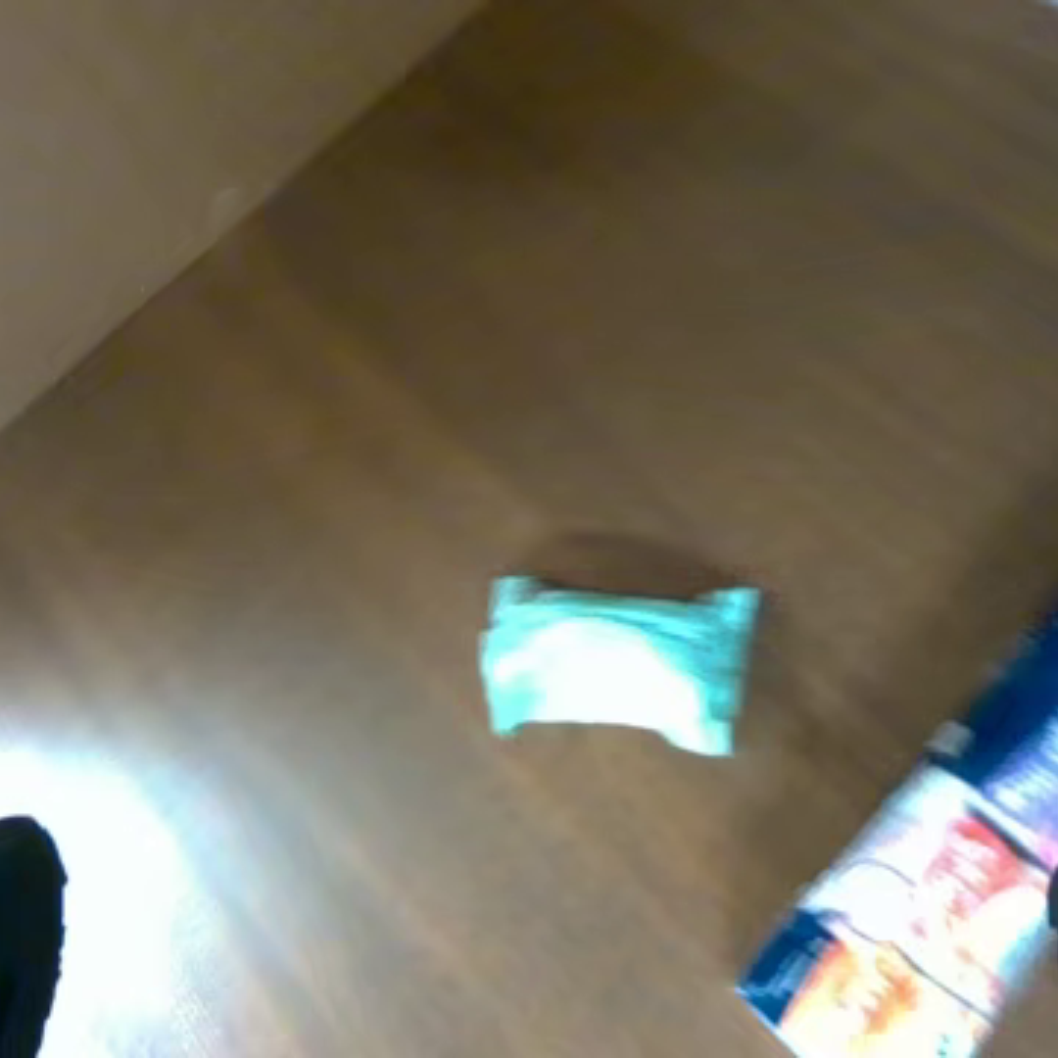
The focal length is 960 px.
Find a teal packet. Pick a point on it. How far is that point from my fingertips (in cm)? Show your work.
Where the fingertips would meet: pixel (586, 869), depth ~ 9.5 cm
Teal packet: pixel (598, 659), depth ~ 41.4 cm
Forward = object depth - fingertip depth = 41.4 - 9.5 = 31.9 cm
Right of the fingertips ~ 0.2 cm
Down from the fingertips ~ 2.2 cm
Distance = sqrt(forward**2 + right**2 + down**2) = sqrt(31.9**2 + 0.2**2 + 2.2**2) = 32.0 cm
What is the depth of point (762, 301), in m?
0.51
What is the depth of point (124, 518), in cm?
52.3
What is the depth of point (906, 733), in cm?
41.9
